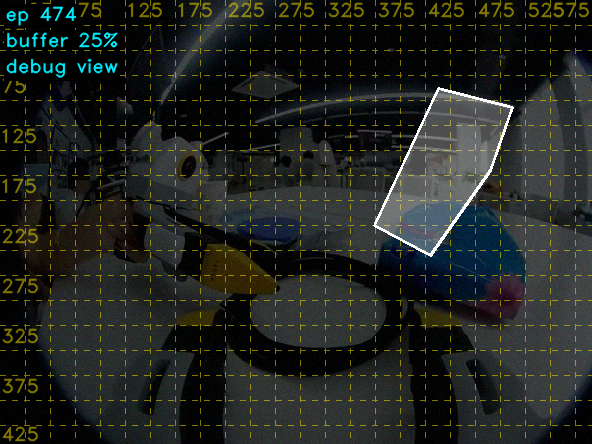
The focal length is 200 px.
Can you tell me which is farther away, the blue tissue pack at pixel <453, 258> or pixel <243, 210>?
pixel <243, 210>
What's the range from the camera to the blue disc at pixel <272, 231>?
10.5 inches
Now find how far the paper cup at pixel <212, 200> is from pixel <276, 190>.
25.9 inches
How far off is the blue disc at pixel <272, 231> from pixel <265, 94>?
169.2 inches
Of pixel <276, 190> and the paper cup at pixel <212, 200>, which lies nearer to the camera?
the paper cup at pixel <212, 200>
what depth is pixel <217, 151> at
191.2 inches
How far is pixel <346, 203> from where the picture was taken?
22.6 inches
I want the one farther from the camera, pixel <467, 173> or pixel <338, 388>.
pixel <467, 173>
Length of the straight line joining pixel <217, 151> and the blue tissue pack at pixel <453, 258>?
232.9 inches
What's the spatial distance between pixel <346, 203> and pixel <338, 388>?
20.8 inches
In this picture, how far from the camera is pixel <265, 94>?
134.1 inches
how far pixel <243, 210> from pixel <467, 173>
147.3 inches
